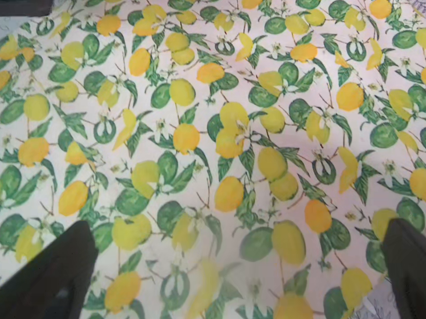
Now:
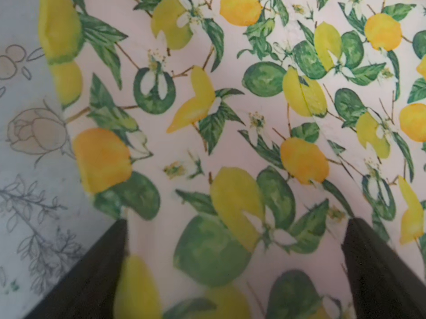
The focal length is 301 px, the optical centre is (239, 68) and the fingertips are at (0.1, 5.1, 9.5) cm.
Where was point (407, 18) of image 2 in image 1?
[196, 117]
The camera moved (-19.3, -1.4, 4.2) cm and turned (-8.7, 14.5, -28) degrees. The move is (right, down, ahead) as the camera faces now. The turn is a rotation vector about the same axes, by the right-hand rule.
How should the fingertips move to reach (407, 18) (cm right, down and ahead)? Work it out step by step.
In image 1: (196, 117)
Lens distortion: small
Without the rotation = (196, 117) rotated by (8.7, -14.5, 28) degrees = (109, 28)
Parallax in x = 109 - 407 = -298 px
Pixels from centre = 109 - 239 = -130 px
Depth = (focal length × move right - pixels from centre × move ahead) / parallax = (301 × (-19.3) - (-130) × 4.2) / (-298) = (-5809.3 - (-546)) / (-298) = -5263.3 / (-298) = 17.7 cm
Right of the camera = (x - centre x) × depth / focal length = (407 - 239) × 17.7 / 301 = 9.9 cm
Down from the camera = (y - centre y) × depth / focal length = (18 - 68) × 17.7 / 301 = -2.9 cm
Offset = (right, down, depth) - fingertips = (9.9, -2.9, 17.7) - (0.1, 5.1, 9.5) = (9.8, -8.0, 8.2) cm
Between the fingers? no
